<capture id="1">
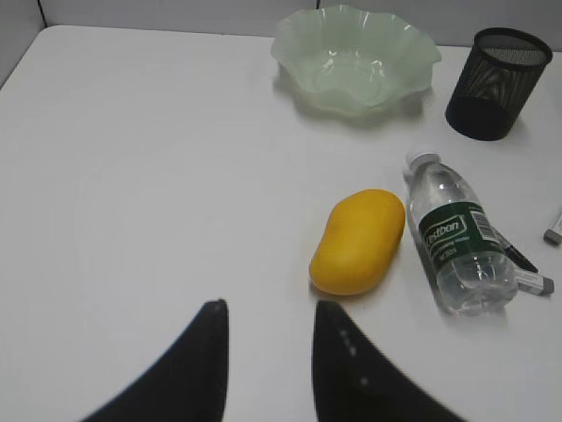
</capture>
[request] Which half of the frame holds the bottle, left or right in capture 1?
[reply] Right
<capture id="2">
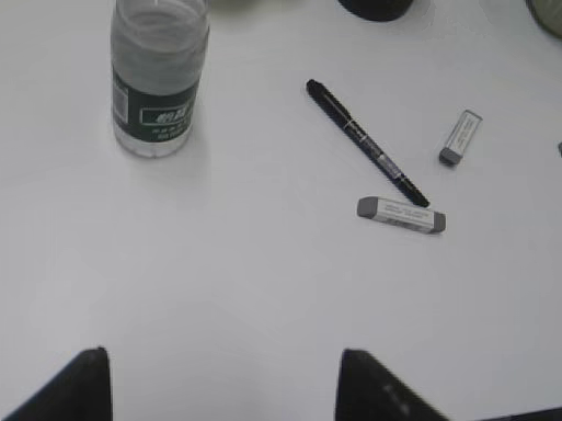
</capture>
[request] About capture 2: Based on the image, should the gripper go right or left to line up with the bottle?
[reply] Left
